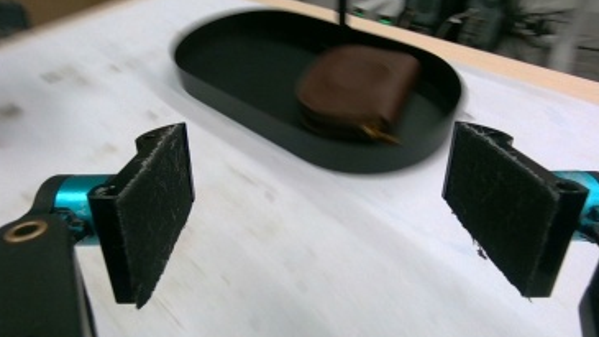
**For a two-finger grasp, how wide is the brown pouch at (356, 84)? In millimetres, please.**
84 millimetres, roughly.

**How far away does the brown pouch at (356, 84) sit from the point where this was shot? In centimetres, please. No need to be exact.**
Estimated at 28 centimetres.

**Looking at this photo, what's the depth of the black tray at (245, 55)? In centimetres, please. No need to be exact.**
40 centimetres from the camera.

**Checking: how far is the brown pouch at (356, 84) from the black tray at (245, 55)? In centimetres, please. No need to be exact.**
It comes to 17 centimetres.

